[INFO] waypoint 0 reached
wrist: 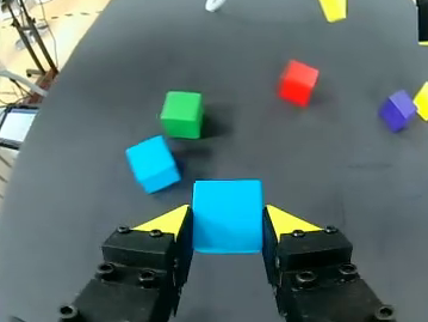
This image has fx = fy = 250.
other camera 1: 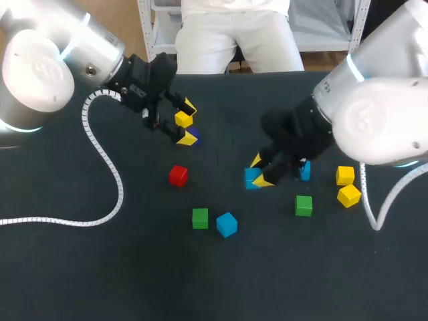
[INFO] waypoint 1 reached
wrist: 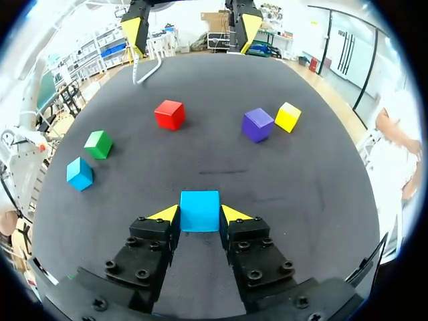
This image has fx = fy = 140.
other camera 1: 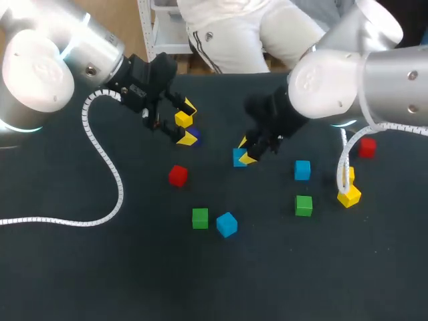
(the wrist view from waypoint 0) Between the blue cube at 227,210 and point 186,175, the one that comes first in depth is the blue cube at 227,210.
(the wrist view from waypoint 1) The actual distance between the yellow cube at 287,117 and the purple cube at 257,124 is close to 6.4 cm.
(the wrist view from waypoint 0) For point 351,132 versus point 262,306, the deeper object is point 351,132.
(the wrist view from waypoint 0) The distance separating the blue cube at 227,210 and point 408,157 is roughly 22.5 cm.
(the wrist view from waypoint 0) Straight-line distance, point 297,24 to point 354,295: 35.5 cm.
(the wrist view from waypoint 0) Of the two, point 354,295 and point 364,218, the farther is point 364,218.
